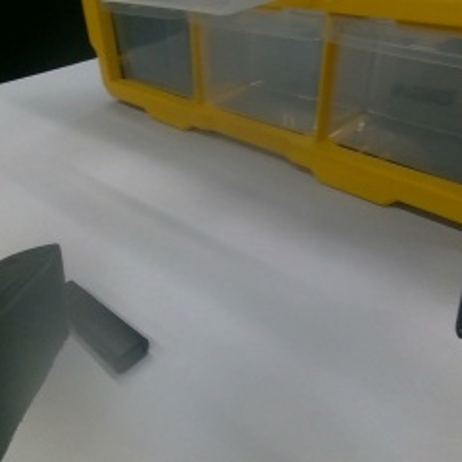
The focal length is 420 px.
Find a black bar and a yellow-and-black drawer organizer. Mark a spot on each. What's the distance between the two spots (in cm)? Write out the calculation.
Black bar: pixel (104, 339), depth: about 18.4 cm
Yellow-and-black drawer organizer: pixel (355, 164), depth: about 26.7 cm
Difference in the image plane: about 16.3 cm
Depth difference = 26.7 - 18.4 = 8.3 cm
Straight-line distance = sqrt(difference in the image plane^2 + depth difference^2) = sqrt(16.3^2 + 8.3^2) = 18.3 cm
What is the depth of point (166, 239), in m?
0.249
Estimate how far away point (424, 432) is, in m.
0.151
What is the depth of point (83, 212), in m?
0.276
